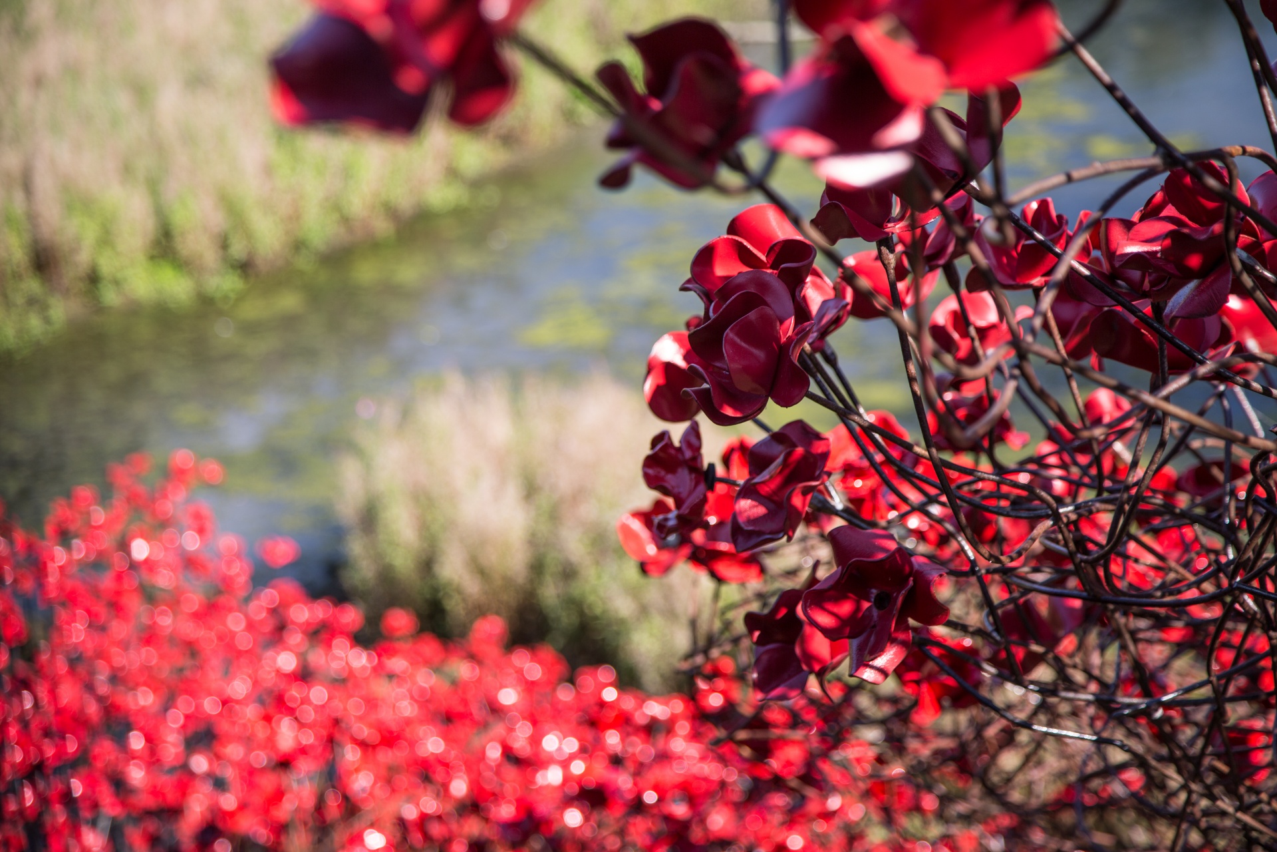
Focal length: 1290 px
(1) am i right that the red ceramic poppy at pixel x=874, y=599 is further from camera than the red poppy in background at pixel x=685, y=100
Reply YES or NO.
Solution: YES
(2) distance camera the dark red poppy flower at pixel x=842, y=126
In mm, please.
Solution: 657 millimeters
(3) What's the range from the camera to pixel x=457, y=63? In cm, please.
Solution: 64.2 centimeters
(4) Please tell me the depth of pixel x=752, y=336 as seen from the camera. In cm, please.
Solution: 99.4 centimeters
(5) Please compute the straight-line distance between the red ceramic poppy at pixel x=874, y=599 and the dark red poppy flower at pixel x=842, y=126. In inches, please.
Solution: 18.2 inches
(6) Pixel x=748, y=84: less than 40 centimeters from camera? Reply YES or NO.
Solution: NO
